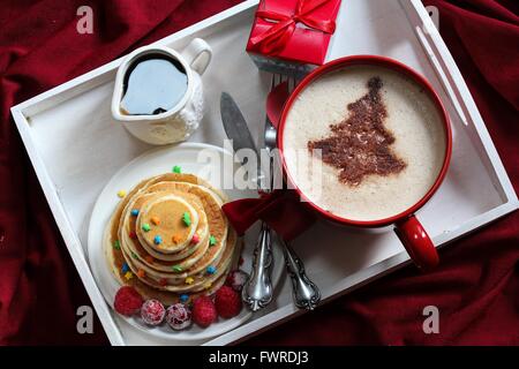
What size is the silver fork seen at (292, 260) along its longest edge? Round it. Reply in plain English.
My estimate is 7 inches.
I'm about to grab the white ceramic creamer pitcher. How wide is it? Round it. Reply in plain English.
The white ceramic creamer pitcher: about 3 inches.
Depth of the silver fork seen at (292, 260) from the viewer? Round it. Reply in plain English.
I'd estimate 27 inches.
